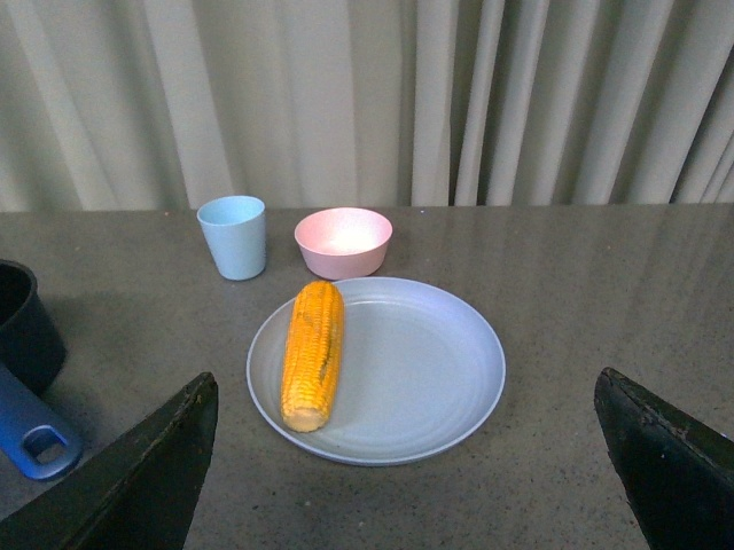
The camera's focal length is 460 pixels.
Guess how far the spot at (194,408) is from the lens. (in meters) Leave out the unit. 0.086
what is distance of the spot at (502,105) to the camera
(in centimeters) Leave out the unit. 63.1
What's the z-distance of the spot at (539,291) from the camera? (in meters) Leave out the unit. 0.523
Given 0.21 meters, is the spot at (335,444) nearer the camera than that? No
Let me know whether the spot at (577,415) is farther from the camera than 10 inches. Yes
